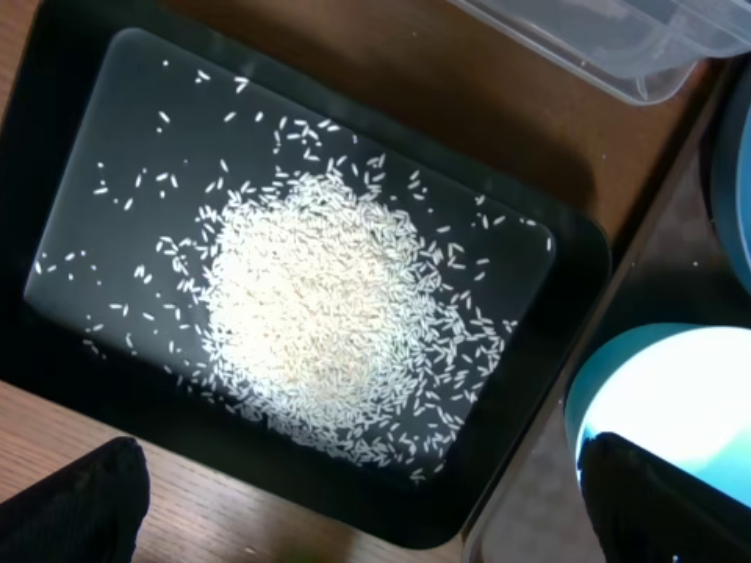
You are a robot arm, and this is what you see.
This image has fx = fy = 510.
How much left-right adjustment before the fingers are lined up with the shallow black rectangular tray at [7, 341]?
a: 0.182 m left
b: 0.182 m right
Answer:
a
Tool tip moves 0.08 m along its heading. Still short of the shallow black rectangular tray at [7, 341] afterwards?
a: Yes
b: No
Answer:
a
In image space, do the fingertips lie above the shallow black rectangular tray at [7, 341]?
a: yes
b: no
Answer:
b
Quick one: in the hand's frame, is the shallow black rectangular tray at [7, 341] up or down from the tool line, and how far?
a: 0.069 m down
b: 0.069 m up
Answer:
a
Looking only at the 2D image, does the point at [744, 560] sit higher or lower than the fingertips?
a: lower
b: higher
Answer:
a
